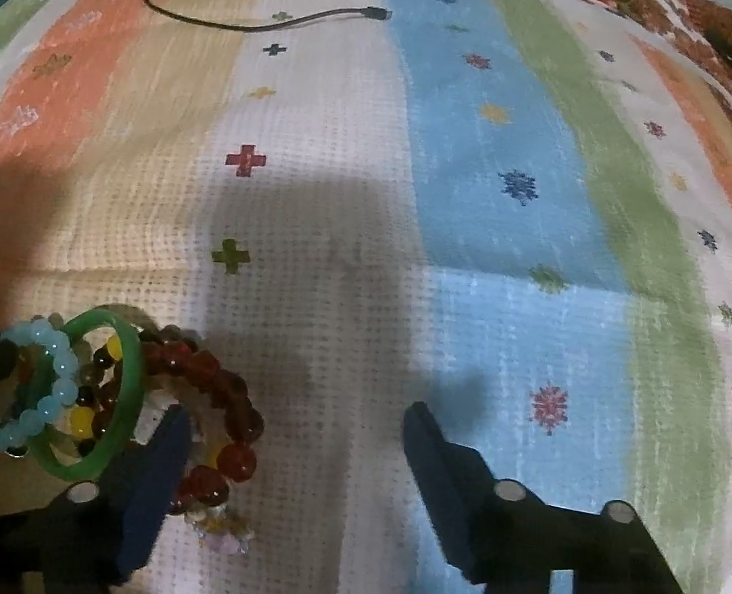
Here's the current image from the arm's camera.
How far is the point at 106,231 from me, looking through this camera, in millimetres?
165 mm
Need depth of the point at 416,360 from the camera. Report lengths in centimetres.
15.7 cm
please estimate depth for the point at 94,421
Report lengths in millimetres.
131 mm
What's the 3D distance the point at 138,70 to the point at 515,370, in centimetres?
29.0 cm
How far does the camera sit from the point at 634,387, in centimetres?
16.9 cm
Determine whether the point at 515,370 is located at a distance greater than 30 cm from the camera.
no
